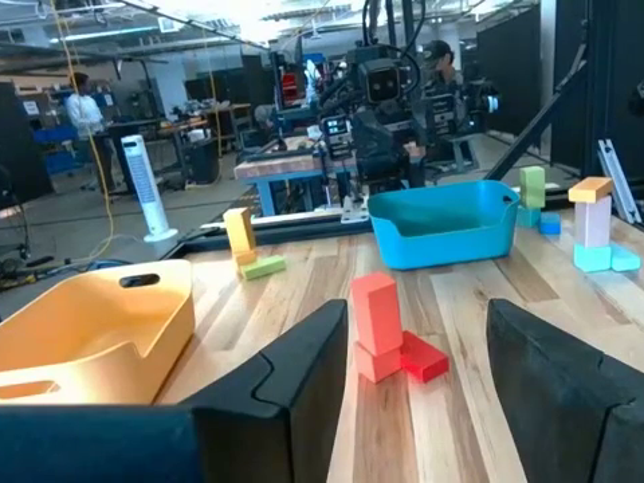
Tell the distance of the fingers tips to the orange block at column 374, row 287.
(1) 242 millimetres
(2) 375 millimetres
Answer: 1
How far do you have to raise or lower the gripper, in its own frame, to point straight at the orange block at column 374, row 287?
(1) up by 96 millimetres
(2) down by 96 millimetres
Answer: 2
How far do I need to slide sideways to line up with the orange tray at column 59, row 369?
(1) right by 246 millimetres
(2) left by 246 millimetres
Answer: 2
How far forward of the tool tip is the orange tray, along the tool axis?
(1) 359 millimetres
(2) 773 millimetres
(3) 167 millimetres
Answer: 3
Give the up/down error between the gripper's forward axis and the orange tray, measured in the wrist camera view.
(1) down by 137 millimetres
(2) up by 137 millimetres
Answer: 1
